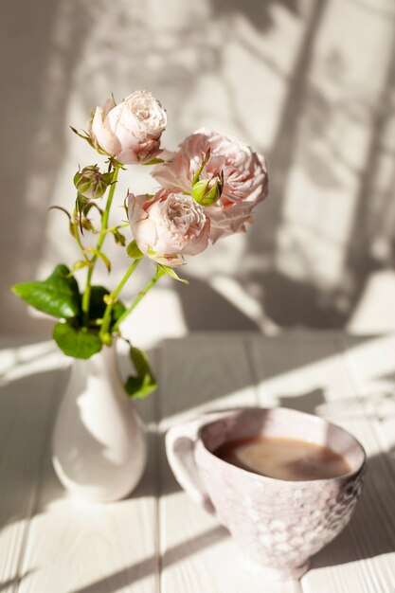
Would you mind estimating how wide the pink teacup @ x=262, y=498 is?
1. 20.0 inches
2. 2.4 inches
3. 9.9 inches
4. 4.9 inches
4
Would you mind estimating how wide the white ceramic vase @ x=98, y=433 is?
1. 0.8 inches
2. 2.4 inches
3. 1.4 inches
2
I need the actual distance from the white ceramic vase @ x=98, y=433 to the green stem @ x=98, y=248, not the on-screen one.
1. 5.2 inches
2. 10.3 inches
1
What's the end-to-end length of the cup rim @ x=279, y=479?
1. 8.4 inches
2. 17.2 inches
3. 4.1 inches
3
What's the depth of the pink rose @ x=234, y=177 in this frame?
1. 111.4 inches
2. 57.7 inches
3. 215.1 inches
4. 29.9 inches
4
